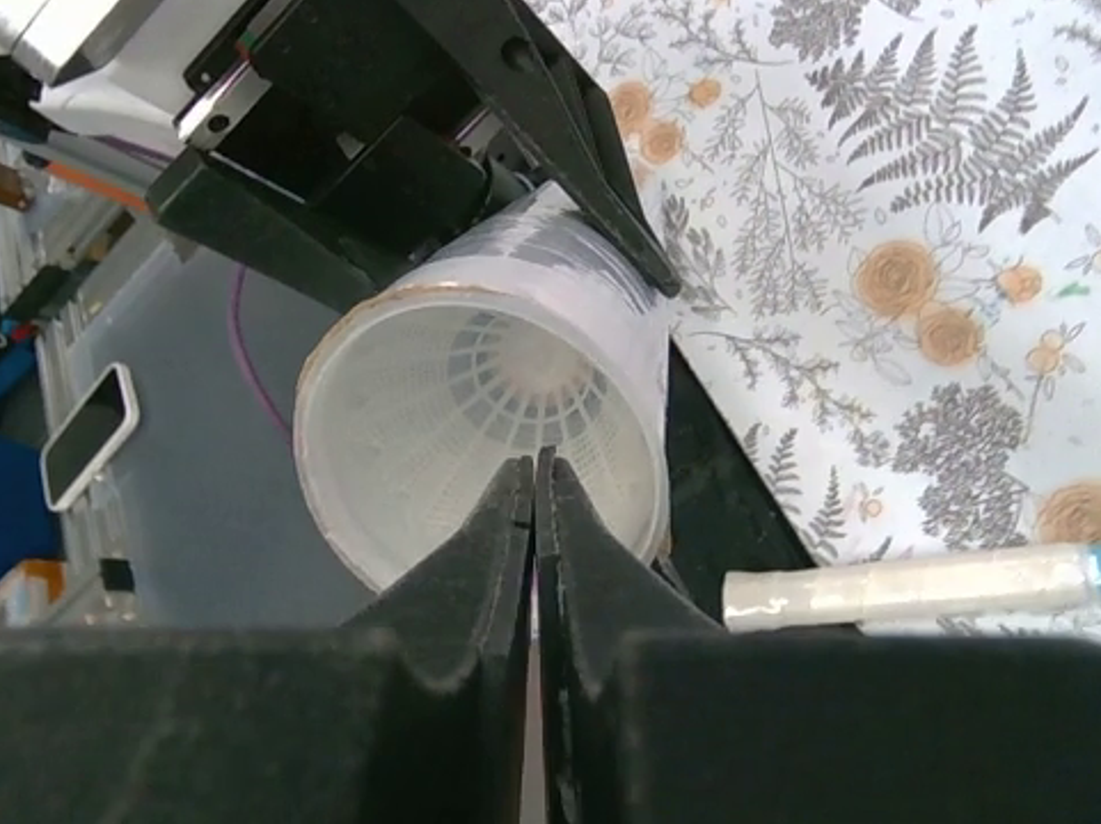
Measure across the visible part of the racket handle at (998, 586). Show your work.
Physical size ~ 2.6 cm
Opposite edges: (996, 551), (1001, 612)
Size in the image = sqrt((1001 - 996)**2 + (612 - 551)**2) = 61 px
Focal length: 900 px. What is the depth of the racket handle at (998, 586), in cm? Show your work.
Depth = focal length * physical size / size in the image = 900 * 2.6 / 61 = 38.4 cm
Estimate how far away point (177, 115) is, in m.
0.238
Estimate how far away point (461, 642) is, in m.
0.076
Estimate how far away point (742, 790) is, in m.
0.030
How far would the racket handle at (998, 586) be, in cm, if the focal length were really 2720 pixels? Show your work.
Depth = focal length * physical size / size in the image = 2720 * 2.6 / 61 = 115.9 cm
